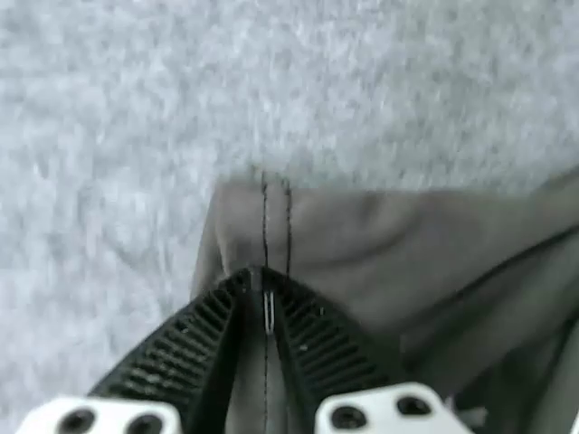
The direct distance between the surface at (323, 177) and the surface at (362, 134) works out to 2 cm.
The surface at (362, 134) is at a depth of 13 cm.
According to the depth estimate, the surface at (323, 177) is 13 cm from the camera.
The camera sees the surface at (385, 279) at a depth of 12 cm.
